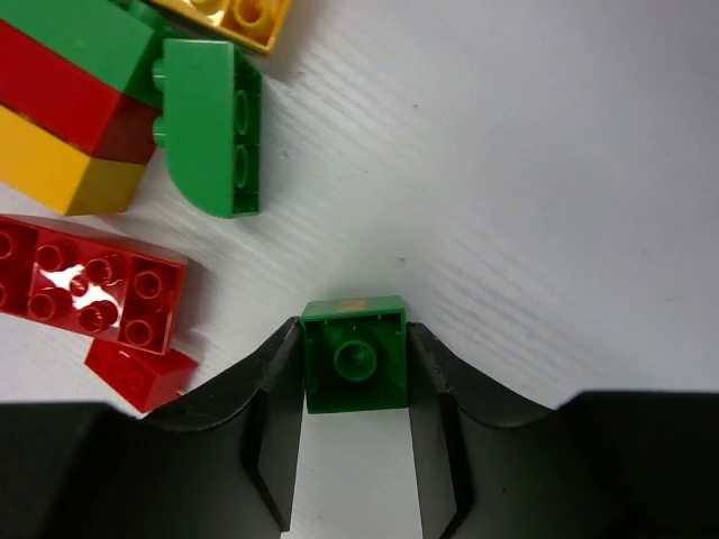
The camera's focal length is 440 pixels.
[INFO] Euclidean distance the green brick at 208,128 to the yellow brick at 73,182: 41 millimetres
[INFO] the green brick at 208,128 width (real): 33 millimetres
[INFO] depth to the yellow brick at 73,182: 121 millimetres
[INFO] viewer distance to the green brick at 208,128: 118 millimetres
